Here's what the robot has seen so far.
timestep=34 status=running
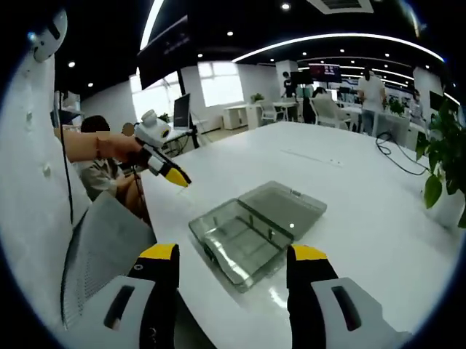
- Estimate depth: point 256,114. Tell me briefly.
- Close to 370.2 cm.
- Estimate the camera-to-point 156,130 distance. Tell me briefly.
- 30.8 cm or so.
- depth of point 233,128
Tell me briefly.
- Roughly 485.5 cm from the viewpoint.
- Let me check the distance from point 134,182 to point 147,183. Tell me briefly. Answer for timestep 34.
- I'd say 43.4 cm.
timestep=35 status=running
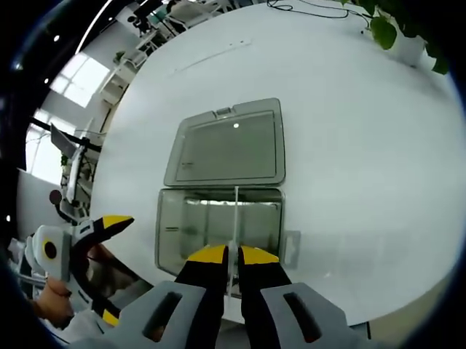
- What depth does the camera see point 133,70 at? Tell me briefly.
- It's 226.9 cm away.
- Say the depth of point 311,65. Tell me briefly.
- Roughly 20.1 cm from the viewpoint.
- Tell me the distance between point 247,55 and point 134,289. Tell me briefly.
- approx 57.6 cm
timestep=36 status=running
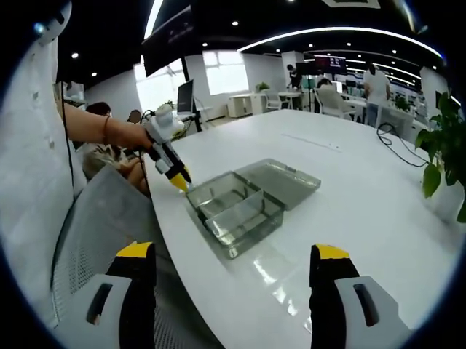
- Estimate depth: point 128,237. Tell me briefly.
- That's 21.3 cm.
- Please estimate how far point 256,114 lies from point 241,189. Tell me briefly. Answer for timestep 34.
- About 369.3 cm apart.
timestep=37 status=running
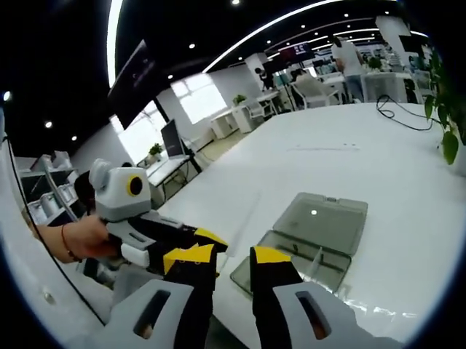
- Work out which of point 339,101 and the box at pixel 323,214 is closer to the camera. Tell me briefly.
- The box at pixel 323,214 is the nearer one.
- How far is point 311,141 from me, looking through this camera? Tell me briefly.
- About 56.3 cm from the camera.
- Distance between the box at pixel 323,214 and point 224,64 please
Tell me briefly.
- Best guess: 649.4 cm.
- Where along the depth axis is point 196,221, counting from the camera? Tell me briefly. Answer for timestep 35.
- I'd estimate 21.6 cm.
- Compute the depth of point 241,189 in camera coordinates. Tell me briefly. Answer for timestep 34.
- Estimated at 44.4 cm.
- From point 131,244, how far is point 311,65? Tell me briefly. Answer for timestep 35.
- My estimate is 53.0 cm.
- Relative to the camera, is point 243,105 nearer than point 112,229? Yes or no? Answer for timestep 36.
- No
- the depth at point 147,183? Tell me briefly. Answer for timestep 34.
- 59.7 cm.
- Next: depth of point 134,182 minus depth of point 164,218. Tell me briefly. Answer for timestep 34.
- Point 134,182 is 53.0 cm farther back.
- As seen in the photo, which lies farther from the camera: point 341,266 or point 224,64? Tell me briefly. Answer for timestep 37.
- Probably point 224,64.
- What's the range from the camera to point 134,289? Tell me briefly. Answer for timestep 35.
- Depth: 20.8 cm.
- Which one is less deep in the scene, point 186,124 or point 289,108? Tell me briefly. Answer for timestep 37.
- That's point 289,108.
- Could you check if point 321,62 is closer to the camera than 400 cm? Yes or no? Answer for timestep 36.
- Yes
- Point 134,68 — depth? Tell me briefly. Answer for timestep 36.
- Roughly 315.5 cm from the viewpoint.
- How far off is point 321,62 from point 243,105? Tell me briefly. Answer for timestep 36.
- About 317.4 cm, straight-line.
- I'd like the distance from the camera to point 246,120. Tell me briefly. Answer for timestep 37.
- Point 246,120 sits about 372.4 cm away.
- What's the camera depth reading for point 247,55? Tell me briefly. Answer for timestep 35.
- 27.1 cm, roughly.
